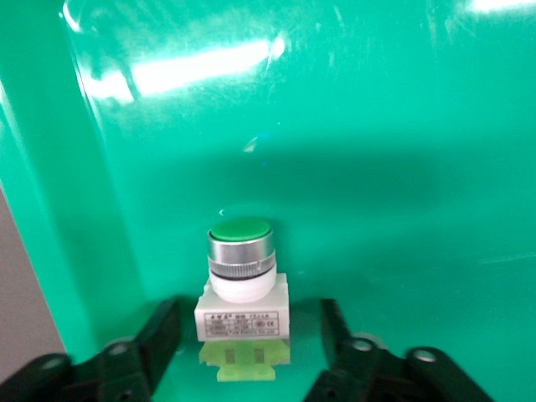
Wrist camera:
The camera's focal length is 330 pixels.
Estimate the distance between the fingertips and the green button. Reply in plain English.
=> From the fingertips, the distance to the green button comes to 5.9 centimeters.
